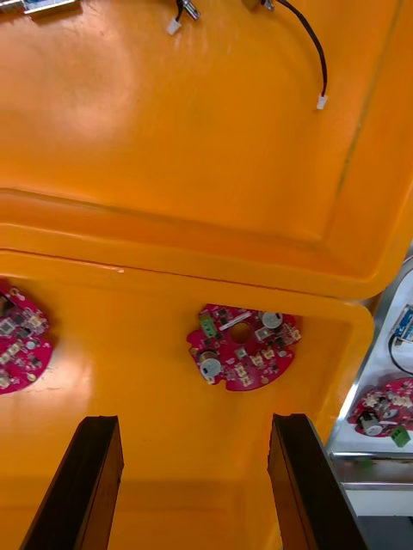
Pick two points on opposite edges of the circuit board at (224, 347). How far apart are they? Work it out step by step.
Real size ~ 9.2 cm
Edge pixels: (188, 343), (293, 357)
Size in pixels = sqrt((293 - 188)**2 + (357 - 343)**2) = 106 px
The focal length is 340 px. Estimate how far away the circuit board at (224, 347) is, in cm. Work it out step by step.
Depth = focal length * real size / size in pixels = 340 * 9.2 / 106 = 29.5 cm
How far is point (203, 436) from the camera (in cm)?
32.5
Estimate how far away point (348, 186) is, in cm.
25.4
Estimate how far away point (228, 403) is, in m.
0.315
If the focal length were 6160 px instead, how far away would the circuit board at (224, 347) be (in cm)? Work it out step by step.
Depth = focal length * real size / size in pixels = 6160 * 9.2 / 106 = 534.6 cm
